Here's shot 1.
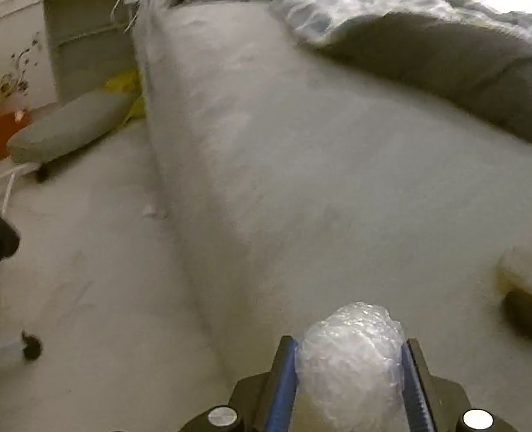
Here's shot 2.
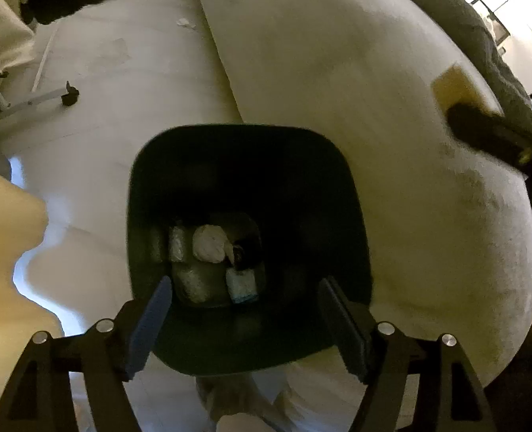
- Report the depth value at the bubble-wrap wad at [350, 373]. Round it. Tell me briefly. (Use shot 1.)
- About 4 in.
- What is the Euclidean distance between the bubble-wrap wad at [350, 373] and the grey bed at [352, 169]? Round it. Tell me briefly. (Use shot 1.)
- 9 in or so.
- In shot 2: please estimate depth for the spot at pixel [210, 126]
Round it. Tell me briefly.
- Its depth is about 8 in.
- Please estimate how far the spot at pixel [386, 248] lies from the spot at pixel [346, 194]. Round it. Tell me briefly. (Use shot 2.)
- Around 3 in.
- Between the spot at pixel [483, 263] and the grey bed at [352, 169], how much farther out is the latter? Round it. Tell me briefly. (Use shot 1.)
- Close to 3 in.
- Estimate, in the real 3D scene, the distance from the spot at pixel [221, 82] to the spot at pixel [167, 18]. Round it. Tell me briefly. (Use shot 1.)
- Around 23 in, point to point.
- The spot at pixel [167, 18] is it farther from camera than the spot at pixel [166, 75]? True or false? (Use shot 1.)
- true
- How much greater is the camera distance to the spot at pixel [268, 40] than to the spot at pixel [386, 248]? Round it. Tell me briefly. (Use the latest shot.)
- It's 4 in farther away.
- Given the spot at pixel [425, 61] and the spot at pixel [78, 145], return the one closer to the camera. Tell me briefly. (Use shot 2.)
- That would be the spot at pixel [425, 61].
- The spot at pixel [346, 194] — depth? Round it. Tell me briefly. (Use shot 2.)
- Close to 10 in.
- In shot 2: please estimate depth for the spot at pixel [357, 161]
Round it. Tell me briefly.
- Maybe 9 in.
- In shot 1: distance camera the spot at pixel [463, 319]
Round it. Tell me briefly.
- Maybe 7 in.
